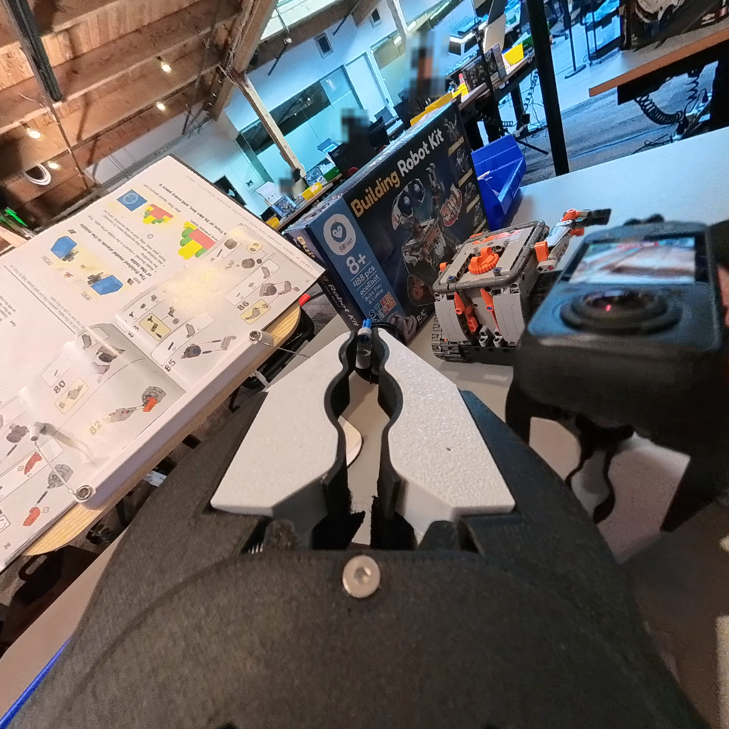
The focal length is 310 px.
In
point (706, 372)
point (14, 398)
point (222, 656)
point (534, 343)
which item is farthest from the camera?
point (14, 398)

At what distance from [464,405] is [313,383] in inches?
1.83

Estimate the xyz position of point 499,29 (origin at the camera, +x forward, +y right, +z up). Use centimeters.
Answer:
(248.4, 109.9, 272.5)

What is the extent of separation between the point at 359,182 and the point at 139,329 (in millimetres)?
298

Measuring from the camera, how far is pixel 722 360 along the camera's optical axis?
0.07 meters

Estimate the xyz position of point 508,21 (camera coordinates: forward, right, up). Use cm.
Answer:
(319.4, 150.5, 358.3)

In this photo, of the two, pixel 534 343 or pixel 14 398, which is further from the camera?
pixel 14 398

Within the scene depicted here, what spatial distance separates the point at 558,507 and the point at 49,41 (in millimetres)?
5844

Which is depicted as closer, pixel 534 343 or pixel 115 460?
pixel 534 343

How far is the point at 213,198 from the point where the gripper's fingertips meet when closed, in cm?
36.6

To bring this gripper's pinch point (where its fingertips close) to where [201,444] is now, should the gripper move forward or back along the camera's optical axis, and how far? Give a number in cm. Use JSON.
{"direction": "back", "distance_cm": 7.4}

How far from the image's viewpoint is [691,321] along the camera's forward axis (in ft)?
0.23

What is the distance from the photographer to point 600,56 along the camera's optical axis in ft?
12.46

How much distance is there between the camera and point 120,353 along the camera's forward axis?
0.30 metres

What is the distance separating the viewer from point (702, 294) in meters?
0.08

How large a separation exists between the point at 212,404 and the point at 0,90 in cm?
580.9

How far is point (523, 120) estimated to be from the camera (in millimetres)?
3092

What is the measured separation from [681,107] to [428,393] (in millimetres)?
3161

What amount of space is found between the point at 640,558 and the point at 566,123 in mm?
4140

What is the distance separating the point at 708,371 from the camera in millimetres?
65

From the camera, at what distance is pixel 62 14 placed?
9.480 ft

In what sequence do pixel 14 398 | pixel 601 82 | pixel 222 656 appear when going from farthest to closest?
1. pixel 601 82
2. pixel 14 398
3. pixel 222 656

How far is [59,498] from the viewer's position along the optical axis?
0.26 m

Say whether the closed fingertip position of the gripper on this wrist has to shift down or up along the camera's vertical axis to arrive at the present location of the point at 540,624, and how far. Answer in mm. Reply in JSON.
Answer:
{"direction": "down", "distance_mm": 53}

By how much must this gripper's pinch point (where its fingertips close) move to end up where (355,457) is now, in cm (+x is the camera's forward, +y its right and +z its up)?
(21.4, -1.0, -12.7)

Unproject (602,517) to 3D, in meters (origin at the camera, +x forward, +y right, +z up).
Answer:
(0.160, 0.125, -0.080)
